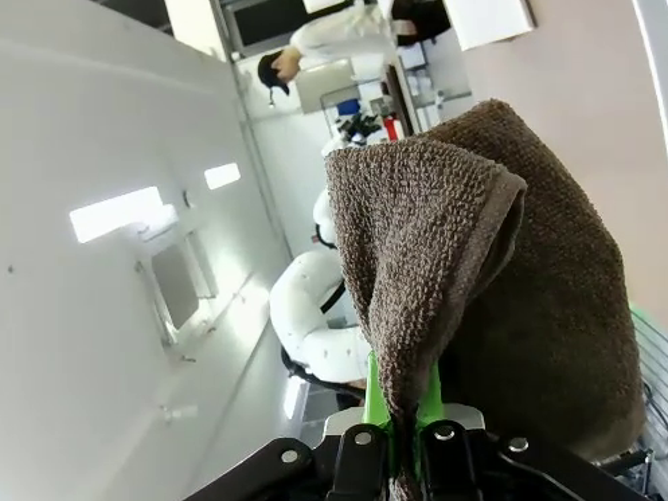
distant one of pixel [286, 129], the table at [555, 50] - pixel [286, 129]
